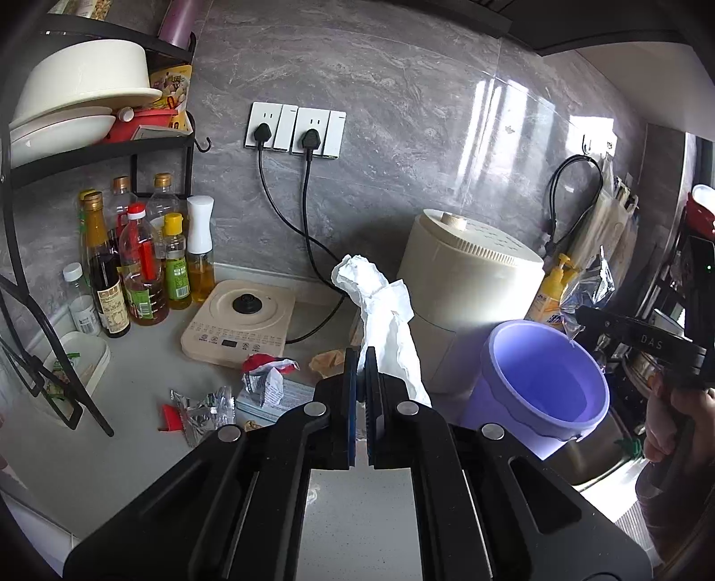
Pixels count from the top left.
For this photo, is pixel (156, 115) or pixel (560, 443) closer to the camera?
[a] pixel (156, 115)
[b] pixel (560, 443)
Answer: [b]
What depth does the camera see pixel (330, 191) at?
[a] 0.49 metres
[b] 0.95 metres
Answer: [a]
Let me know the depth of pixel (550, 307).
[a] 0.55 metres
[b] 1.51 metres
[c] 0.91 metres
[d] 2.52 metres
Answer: [a]
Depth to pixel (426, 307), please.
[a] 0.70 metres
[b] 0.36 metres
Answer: [b]
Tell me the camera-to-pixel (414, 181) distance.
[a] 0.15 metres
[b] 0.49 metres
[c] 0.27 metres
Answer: [b]
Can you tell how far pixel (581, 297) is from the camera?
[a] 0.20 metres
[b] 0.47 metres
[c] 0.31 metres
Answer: [a]
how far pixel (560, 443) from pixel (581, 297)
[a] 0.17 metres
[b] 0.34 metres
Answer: [a]
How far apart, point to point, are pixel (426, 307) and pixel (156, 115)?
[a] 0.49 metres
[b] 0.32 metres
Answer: [a]
